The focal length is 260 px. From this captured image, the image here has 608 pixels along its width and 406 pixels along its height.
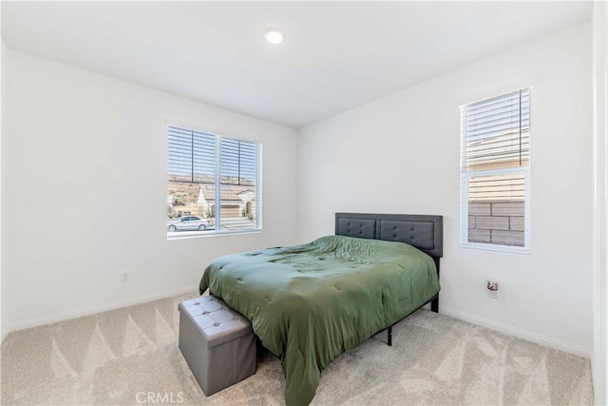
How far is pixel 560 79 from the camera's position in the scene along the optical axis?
219cm

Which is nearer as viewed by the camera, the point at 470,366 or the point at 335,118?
the point at 470,366

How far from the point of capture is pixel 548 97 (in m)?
2.24

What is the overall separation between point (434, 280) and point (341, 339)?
5.09ft

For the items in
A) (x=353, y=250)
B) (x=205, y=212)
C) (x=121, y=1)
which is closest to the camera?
(x=121, y=1)

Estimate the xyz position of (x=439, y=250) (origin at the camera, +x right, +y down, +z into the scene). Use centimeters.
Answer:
(151, 53, 287)

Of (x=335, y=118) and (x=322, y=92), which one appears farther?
(x=335, y=118)

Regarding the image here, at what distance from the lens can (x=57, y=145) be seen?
266cm

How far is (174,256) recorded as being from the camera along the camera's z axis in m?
3.44

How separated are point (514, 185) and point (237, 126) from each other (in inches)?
142

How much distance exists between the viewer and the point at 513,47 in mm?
2398

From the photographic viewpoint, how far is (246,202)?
430 cm

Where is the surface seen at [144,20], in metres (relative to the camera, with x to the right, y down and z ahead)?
(-1.27, -1.45, 2.04)

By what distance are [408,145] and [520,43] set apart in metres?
1.32

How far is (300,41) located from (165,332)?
2.93 metres

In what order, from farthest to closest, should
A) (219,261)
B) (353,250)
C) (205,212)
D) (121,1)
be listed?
(205,212)
(353,250)
(219,261)
(121,1)

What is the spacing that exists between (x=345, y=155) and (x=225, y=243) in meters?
2.30

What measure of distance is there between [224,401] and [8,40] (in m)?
3.52

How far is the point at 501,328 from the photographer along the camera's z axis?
2.46 meters

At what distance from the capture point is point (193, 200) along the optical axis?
369cm

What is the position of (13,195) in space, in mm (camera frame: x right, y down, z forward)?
(-2775, -73, 2457)

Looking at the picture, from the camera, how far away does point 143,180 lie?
3.19 m

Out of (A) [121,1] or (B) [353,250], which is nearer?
(A) [121,1]
